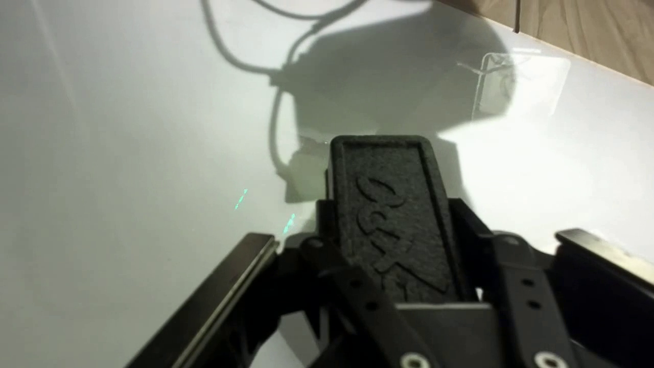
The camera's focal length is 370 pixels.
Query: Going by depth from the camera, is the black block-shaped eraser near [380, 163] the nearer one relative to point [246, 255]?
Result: No.
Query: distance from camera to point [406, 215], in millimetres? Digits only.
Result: 150
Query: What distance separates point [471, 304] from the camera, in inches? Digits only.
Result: 3.9
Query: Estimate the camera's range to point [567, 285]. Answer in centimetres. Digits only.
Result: 11.6
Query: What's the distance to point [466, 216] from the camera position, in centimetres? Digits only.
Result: 14.7
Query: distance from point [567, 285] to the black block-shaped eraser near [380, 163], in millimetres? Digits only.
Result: 83
